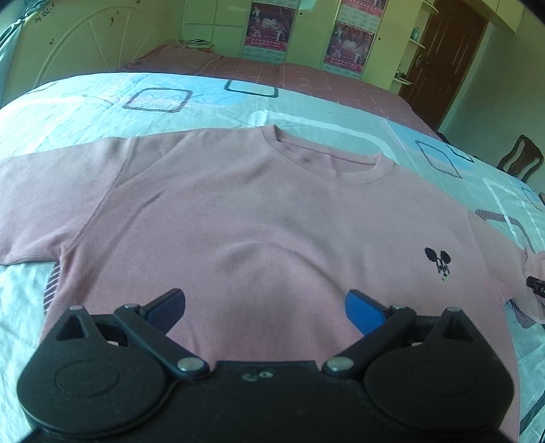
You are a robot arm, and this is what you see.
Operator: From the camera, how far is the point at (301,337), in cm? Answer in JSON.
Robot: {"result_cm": 17.3}
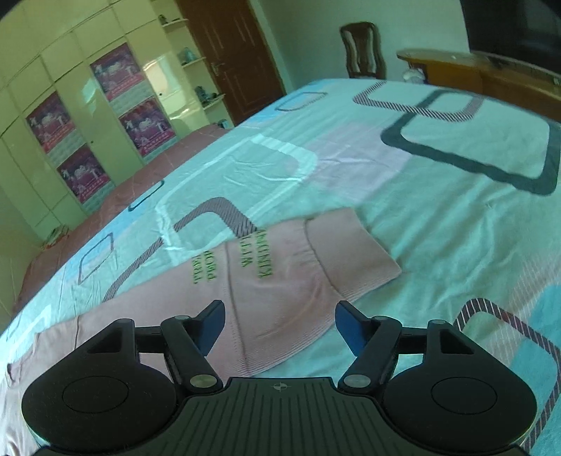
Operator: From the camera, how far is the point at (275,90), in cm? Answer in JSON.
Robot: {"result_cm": 293.6}
